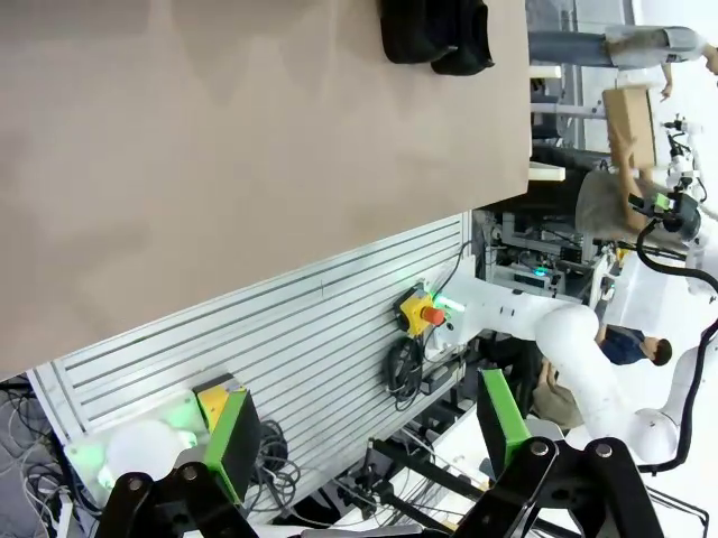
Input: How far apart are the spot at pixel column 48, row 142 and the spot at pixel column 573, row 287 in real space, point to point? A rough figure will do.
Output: 303 cm
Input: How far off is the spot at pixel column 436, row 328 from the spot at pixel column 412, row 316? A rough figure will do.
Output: 17 cm
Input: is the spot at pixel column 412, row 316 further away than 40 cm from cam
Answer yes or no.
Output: Yes
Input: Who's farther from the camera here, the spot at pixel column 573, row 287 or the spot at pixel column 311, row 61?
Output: The spot at pixel column 573, row 287
